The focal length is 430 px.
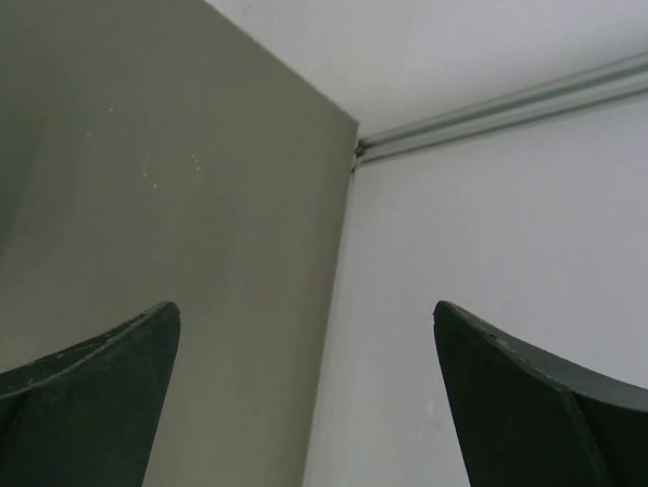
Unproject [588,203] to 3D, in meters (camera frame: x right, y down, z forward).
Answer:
(0.258, -0.038, 0.415)

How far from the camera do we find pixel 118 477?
0.328ft

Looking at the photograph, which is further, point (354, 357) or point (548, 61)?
point (354, 357)

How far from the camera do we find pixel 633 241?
382 mm

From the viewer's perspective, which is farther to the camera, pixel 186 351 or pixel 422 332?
pixel 422 332

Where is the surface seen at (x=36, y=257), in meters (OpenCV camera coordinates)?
(-0.202, 0.010, 0.293)

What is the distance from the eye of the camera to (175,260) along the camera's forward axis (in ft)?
1.21

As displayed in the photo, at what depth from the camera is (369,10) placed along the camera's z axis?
396 mm

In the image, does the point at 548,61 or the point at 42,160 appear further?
the point at 548,61

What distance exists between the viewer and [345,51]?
45.3cm

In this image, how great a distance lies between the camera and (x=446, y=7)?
0.38 metres

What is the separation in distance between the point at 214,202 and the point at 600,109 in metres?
0.40

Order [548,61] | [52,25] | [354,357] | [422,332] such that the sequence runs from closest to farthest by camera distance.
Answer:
[52,25]
[548,61]
[422,332]
[354,357]

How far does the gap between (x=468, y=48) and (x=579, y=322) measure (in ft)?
0.93

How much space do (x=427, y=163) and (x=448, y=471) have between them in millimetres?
361

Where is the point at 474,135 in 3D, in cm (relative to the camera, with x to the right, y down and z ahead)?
(18.2, -13.0, 51.7)

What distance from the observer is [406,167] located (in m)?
0.58

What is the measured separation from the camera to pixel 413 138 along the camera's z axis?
0.56 meters

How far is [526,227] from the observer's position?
449 mm

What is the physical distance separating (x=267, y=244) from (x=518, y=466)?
1.228 ft

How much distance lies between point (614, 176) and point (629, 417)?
42.9cm

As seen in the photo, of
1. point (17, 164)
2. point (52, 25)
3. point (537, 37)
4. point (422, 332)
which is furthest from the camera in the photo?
point (422, 332)

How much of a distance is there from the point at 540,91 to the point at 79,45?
17.27 inches
